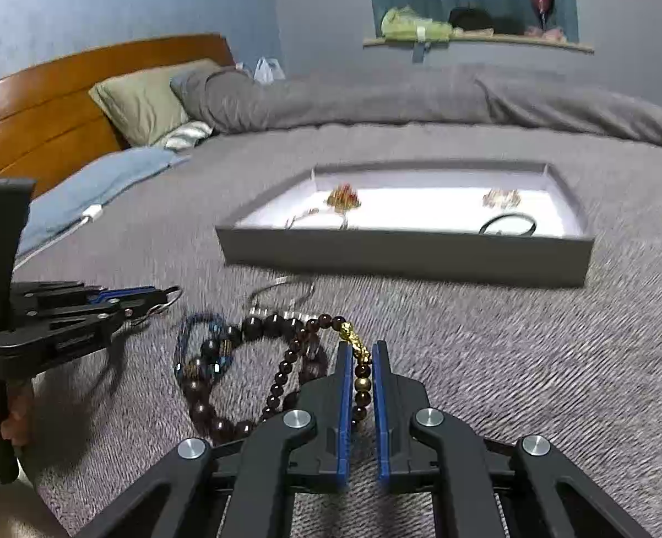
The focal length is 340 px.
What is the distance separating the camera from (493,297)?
0.619 ft

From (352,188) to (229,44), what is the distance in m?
1.992

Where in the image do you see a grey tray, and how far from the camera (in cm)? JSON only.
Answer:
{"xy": [402, 254], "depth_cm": 22.0}

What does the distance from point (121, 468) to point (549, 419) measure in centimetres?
21.6

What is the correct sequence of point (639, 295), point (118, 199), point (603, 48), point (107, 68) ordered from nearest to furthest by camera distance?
point (639, 295) < point (118, 199) < point (107, 68) < point (603, 48)

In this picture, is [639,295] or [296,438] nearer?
[296,438]

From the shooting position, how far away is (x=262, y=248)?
27.2 cm

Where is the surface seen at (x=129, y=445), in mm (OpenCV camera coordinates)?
(-116, 98, 148)

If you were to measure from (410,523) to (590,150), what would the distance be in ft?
2.129

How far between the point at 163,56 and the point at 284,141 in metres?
1.100

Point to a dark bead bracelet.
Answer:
[285, 378]

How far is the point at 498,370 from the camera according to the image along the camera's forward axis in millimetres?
141

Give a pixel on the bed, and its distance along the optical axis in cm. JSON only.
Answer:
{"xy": [584, 351], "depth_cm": 13.3}

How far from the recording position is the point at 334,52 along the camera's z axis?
2152 mm

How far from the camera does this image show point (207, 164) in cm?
76.8

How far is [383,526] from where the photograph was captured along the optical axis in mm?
106

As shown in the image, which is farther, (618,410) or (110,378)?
(110,378)

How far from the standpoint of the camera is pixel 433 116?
2.445ft

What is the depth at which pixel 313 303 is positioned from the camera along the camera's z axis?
0.222 m

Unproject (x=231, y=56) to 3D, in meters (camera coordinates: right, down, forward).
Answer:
(-0.609, -1.241, 1.655)
